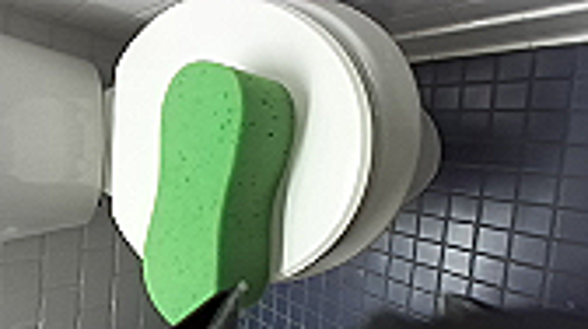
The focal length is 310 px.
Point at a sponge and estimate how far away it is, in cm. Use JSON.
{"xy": [229, 110], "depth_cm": 23.4}
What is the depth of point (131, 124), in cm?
47.4
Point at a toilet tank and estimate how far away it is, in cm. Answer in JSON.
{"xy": [50, 131], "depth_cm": 52.8}
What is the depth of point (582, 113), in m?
0.49
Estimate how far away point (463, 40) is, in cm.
55.7
